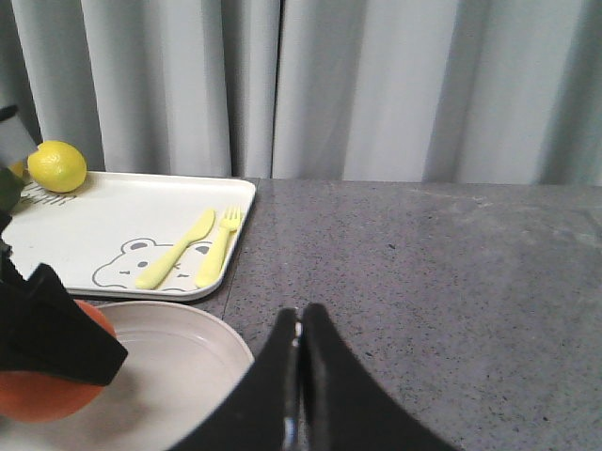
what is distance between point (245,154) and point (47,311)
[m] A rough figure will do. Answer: 0.49 m
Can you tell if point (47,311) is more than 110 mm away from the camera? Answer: Yep
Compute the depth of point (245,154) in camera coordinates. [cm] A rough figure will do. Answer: 69 cm
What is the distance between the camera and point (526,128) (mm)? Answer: 670 mm
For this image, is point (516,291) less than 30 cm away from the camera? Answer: Nope
